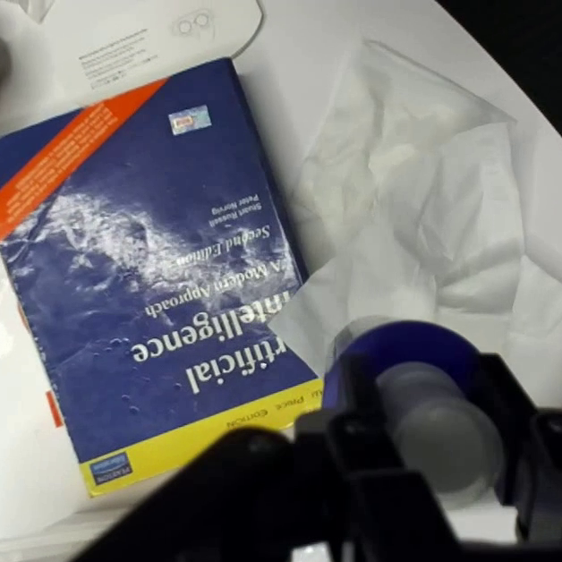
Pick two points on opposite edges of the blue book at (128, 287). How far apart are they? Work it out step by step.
True size ≈ 17.9 cm
Edges: (28, 324), (288, 230)
Size in pixels = √((288 − 28)² + (324 − 230)²) = 276 px
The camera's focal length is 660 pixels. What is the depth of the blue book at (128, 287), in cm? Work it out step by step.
Distance = focal length × true size / size in pixels = 660 × 17.9 / 276 = 42.8 cm
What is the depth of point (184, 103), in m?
0.42
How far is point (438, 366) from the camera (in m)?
0.17
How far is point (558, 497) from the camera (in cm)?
10.8
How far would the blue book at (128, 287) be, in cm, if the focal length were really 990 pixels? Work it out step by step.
Distance = focal length × true size / size in pixels = 990 × 17.9 / 276 = 64.2 cm
